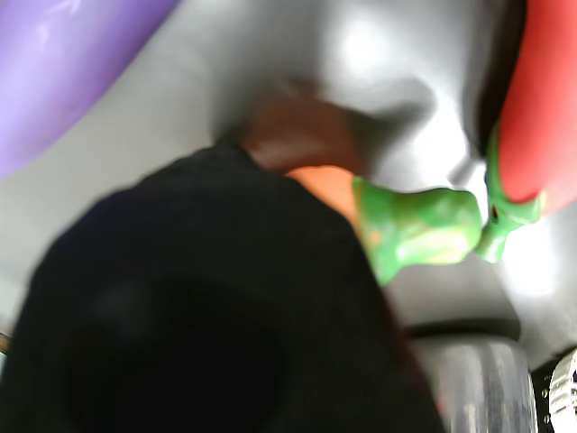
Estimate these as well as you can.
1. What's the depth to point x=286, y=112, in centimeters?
10.4 cm from the camera.
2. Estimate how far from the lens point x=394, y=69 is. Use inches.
It's 3.7 in away.
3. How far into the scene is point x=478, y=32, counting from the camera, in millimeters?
It's about 81 mm away.
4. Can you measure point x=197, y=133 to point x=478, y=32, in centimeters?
Just about 8.5 cm.
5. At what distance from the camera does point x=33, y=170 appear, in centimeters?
Roughly 11.7 cm from the viewpoint.
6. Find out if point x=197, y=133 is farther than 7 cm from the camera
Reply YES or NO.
YES
